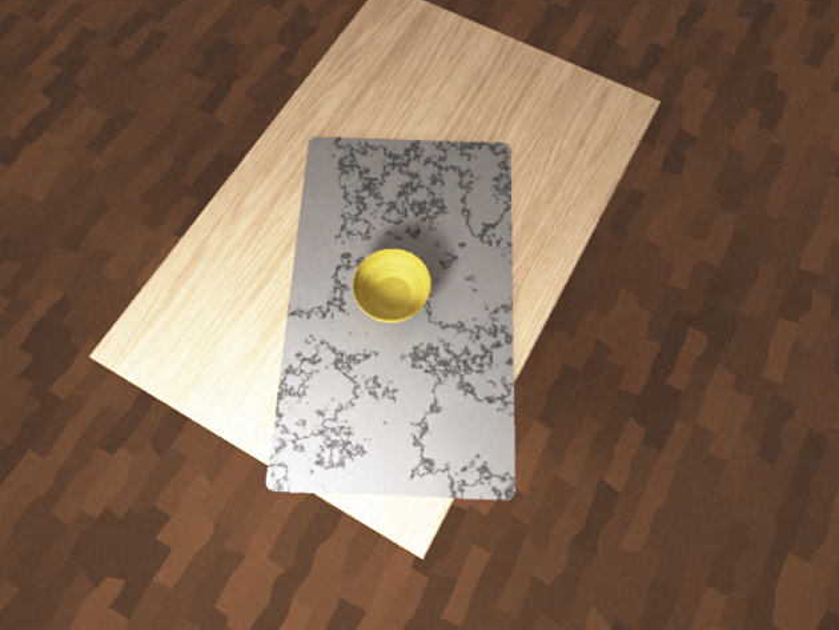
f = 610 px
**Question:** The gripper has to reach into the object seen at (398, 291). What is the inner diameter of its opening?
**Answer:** 11.7 cm.

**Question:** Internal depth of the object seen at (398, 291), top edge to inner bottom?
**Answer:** 3.6 cm.

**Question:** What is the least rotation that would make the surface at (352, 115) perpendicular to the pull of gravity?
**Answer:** 0°.

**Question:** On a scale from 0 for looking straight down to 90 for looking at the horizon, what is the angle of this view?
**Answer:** 20°.

